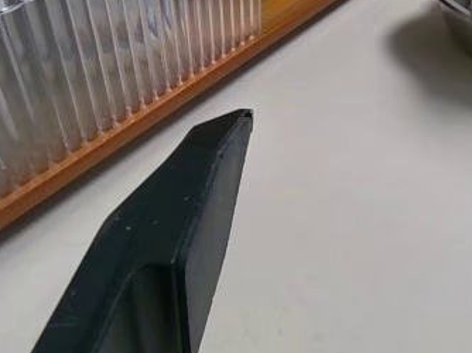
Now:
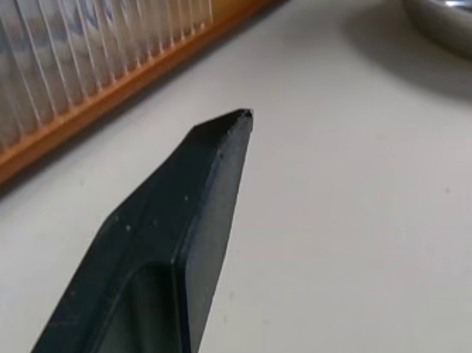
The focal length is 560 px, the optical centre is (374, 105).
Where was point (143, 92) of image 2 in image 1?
[193, 100]
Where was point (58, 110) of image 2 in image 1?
[117, 117]
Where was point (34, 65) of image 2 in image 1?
[99, 71]
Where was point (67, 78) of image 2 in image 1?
[127, 85]
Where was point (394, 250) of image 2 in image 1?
[442, 267]
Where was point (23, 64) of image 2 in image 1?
[89, 70]
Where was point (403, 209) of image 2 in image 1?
[450, 226]
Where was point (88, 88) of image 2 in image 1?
[145, 96]
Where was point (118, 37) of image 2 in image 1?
[175, 46]
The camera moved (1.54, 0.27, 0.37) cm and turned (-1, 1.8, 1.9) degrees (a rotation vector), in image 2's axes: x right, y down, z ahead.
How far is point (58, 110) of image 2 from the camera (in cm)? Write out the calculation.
Match in image 1: (117, 117)
Lens distortion: small
Corrected for the turn = (117, 117) rotated by (1, -1.8, -1.9) degrees = (96, 116)
Parallax in x = 96 - 58 = 38 px
Pixels from centre = 96 - 374 = -278 px
Depth = (focal length * move right - pixels from centre * move ahead) / parallax = (560 * 1.54 - (-278) * 0.37) / 38 = (862.4 - (-102.86)) / 38 = 965.26 / 38 = 25.4 cm
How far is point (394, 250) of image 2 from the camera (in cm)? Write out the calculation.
Match in image 1: (442, 267)
Lens distortion: small
Corrected for the turn = (442, 267) rotated by (1, -1.8, -1.9) degrees = (429, 254)
Parallax in x = 429 - 394 = 35 px
Pixels from centre = 429 - 374 = 55 px
Depth = (focal length * move right - pixels from centre * move ahead) / parallax = (560 * 1.54 - 55 * 0.37) / 35 = (862.4 - 20.35) / 35 = 842.05 / 35 = 24.1 cm
